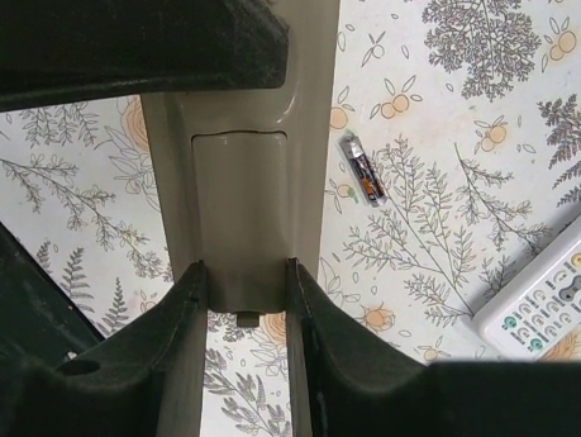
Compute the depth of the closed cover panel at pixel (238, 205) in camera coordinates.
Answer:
About 136 millimetres.
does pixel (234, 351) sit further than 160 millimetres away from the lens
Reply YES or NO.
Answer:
YES
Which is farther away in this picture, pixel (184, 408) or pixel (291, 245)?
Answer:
I think pixel (291, 245).
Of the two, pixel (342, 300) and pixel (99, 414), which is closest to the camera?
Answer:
That would be pixel (99, 414).
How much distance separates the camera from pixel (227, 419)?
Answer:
The camera is 343 millimetres from pixel (227, 419).
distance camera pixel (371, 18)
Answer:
Roughly 266 millimetres from the viewpoint.
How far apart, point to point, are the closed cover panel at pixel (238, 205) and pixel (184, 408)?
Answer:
~61 millimetres
